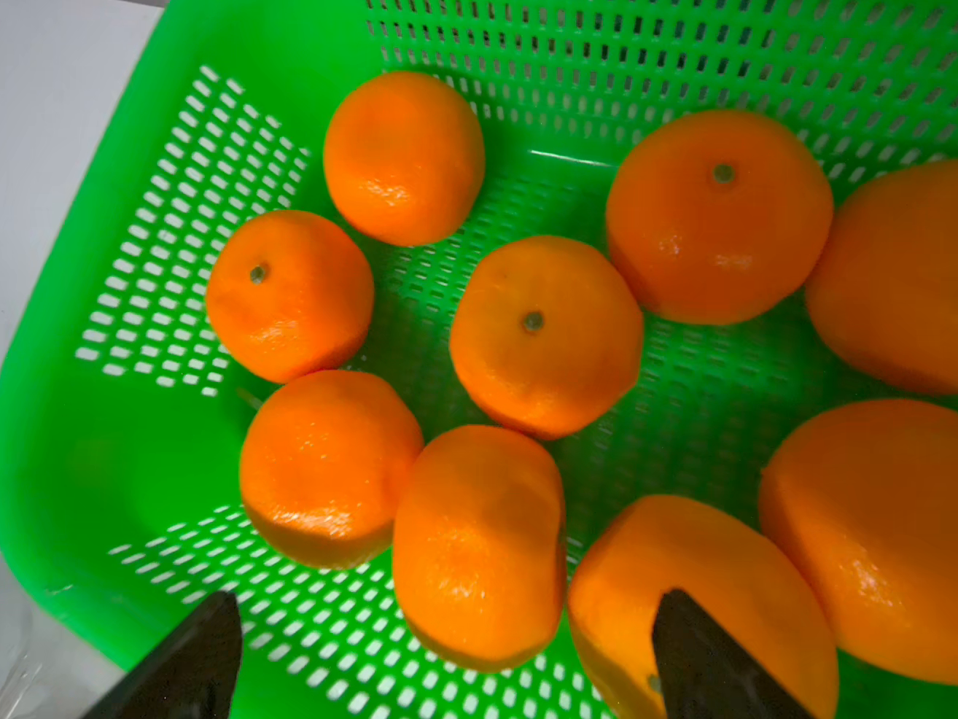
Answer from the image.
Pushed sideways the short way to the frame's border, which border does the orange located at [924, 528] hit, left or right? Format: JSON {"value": "right"}
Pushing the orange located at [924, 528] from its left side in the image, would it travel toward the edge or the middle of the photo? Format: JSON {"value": "the edge"}
